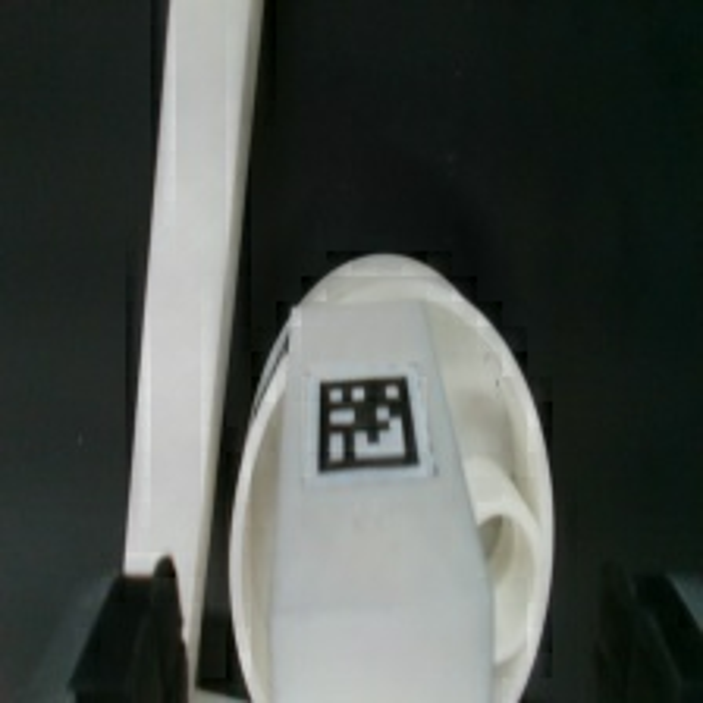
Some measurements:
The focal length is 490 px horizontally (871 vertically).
Measured from the camera, the point at x=616, y=214 sits behind the point at x=152, y=296 by four centimetres.
The point at x=566, y=591 has a depth from the camera of twenty centimetres.
The estimated depth of the point at x=685, y=149 from the camera is eighteen centimetres.
